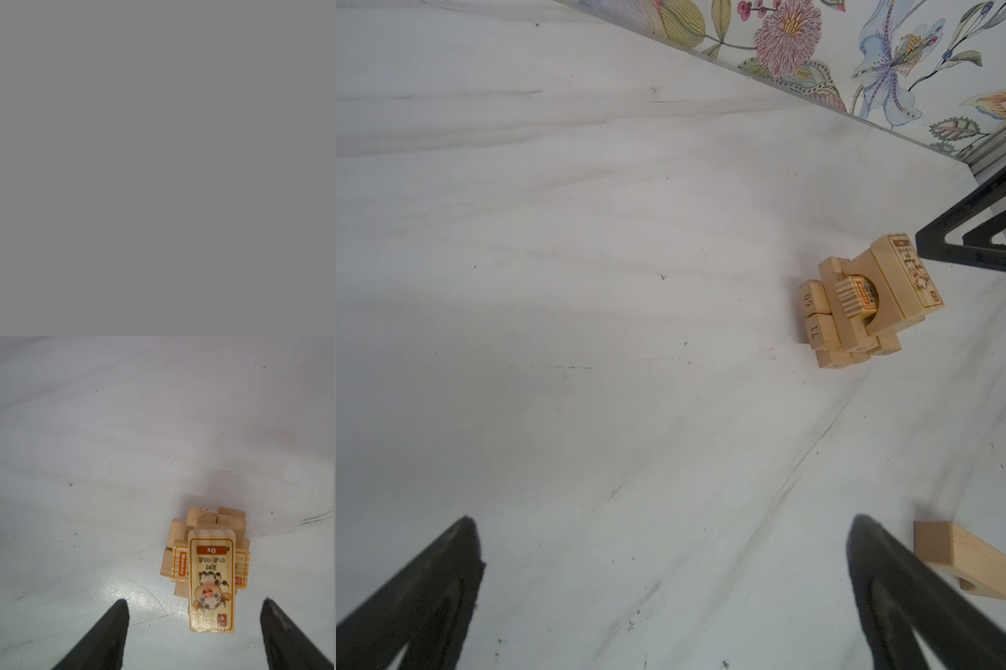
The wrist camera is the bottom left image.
alignment move for the tower near <208, 557>? Reply in plain English. The move is 1.0 centimeters to the right and 0.4 centimeters up.
how far forward along the tool axis is the tower near <208, 557> relative to the finger tips
Reply in plain English. Around 3.1 centimeters forward.
From this vantage point, how far off is the ox near <210, 584>? Reply in plain English. 12.2 centimeters, roughly.
What direction, left or right, puts the gripper in line with the ox near <210, 584>? Reply in plain English. Right, no doubt.
